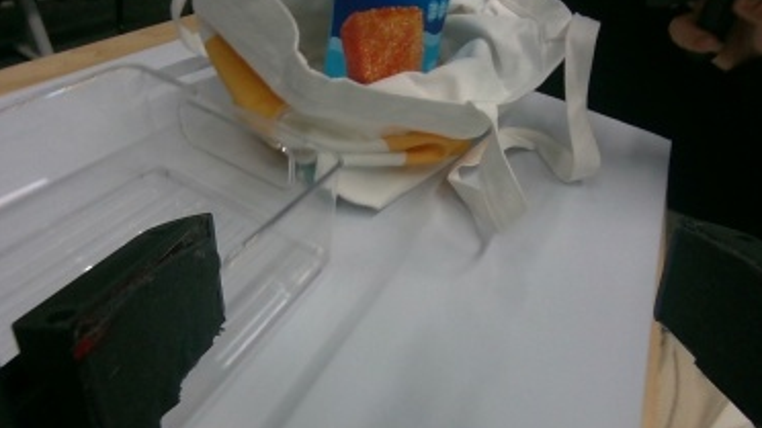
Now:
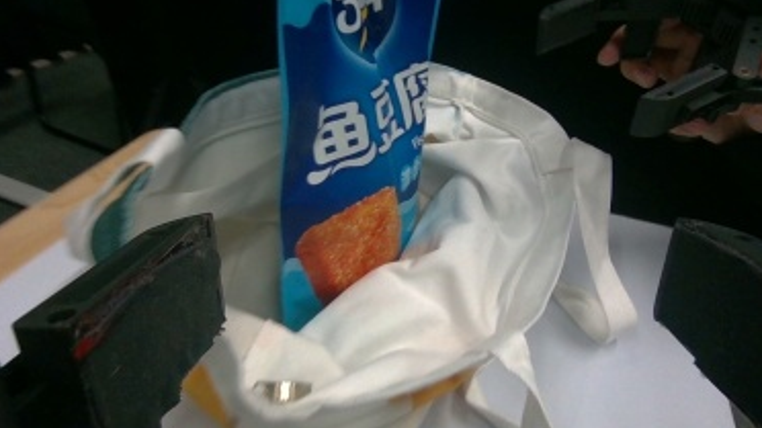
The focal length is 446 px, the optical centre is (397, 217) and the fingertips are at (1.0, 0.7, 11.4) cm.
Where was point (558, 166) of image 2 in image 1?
[558, 35]
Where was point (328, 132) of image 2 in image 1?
out of view
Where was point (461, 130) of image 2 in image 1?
[487, 10]
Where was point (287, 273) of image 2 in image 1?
[331, 50]
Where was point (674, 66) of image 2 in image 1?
out of view
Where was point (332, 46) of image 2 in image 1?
out of view
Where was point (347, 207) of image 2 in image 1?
[384, 7]
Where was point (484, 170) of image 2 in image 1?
[498, 35]
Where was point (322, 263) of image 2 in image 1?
[358, 52]
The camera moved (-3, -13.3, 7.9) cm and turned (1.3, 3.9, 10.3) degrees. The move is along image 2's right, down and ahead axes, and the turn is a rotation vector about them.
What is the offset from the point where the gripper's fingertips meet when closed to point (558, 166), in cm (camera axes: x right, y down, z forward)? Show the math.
Same point in image 1: (558, 35)
Lens distortion: small
Corrected for the turn = (558, 35) rotated by (-1.3, -3.9, -10.3) degrees = (490, 28)
Shift in y = 28 - 166 = -138 px
Pixels from centre = 28 - 217 = -189 px
Depth = (focal length · move down - pixels from centre · move ahead) / shift = (446 · (-13.3) - (-189) · 7.9) / (-138) = (-5931.8 - (-1493.1)) / (-138) = -4438.7 / (-138) = 32.2 cm
Right of the camera = (x - centre x) · depth / focal length = (558 - 397) · 32.2 / 446 = 11.6 cm
Down from the camera = (y - centre y) · depth / focal length = (166 - 217) · 32.2 / 446 = -3.7 cm
Offset = (right, down, depth) - fingertips = (11.6, -3.7, 32.2) - (1.0, 0.7, 11.4) = (10.6, -4.4, 20.8) cm
Between the fingers? no
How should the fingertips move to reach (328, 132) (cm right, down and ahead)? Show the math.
Same point in image 1: out of view, so can't triangulate
Depth ≈ 21.6 cm
Right of the camera = (x - centre x) · depth / focal length = (328 - 397) · 21.6 / 446 = -3.3 cm
Down from the camera = (y - centre y) · depth / focal length = (132 - 217) · 21.6 / 446 = -4.1 cm
Offset = (right, down, depth) - fingertips = (-3.3, -4.1, 21.6) - (1.0, 0.7, 11.4) = (-4.3, -4.8, 10.2) cm
Between the fingers? no
